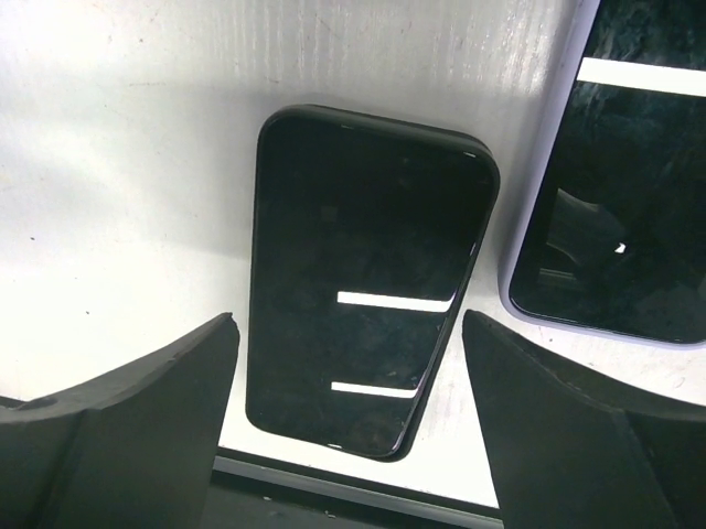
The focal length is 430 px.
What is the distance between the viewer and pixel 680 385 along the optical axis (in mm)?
164

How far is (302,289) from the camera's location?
0.523ft

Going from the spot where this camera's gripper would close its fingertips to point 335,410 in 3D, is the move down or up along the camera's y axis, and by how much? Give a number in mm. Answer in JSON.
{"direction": "down", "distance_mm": 43}

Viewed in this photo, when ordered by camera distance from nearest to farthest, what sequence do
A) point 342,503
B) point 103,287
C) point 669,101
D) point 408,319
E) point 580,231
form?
point 669,101 → point 580,231 → point 408,319 → point 103,287 → point 342,503

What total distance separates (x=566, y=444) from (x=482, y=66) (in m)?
0.10

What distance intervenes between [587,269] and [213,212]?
134mm

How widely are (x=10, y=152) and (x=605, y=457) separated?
21.7cm

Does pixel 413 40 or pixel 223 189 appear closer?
pixel 413 40

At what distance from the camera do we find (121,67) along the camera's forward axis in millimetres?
144

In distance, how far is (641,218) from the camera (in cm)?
12.7

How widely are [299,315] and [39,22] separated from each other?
0.13 meters

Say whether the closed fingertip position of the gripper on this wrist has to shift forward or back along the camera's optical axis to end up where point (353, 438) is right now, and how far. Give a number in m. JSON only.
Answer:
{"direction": "forward", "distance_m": 0.043}

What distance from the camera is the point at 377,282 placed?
152 millimetres

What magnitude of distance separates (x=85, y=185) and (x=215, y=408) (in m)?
0.11

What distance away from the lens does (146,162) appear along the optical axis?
0.525 feet

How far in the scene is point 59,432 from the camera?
5.9cm

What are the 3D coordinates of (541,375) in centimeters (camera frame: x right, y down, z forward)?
(3.9, 2.2, 8.9)

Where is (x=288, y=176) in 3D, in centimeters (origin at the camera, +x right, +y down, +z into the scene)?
(-2.1, -3.0, 14.0)

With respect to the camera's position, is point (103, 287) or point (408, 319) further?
point (103, 287)

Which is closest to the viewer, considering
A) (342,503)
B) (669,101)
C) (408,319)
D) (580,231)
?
(669,101)

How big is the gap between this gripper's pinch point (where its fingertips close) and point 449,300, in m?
0.04

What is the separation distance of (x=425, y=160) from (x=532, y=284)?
5.6 cm

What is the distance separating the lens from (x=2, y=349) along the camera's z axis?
0.768 feet

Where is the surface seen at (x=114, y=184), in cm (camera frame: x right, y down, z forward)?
(-9.4, -3.4, 16.8)

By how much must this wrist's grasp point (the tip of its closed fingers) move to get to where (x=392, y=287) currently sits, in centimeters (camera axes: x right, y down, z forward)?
(1.5, -1.2, 0.2)

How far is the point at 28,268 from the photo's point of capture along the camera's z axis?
19.9cm

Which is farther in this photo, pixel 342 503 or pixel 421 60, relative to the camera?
pixel 342 503
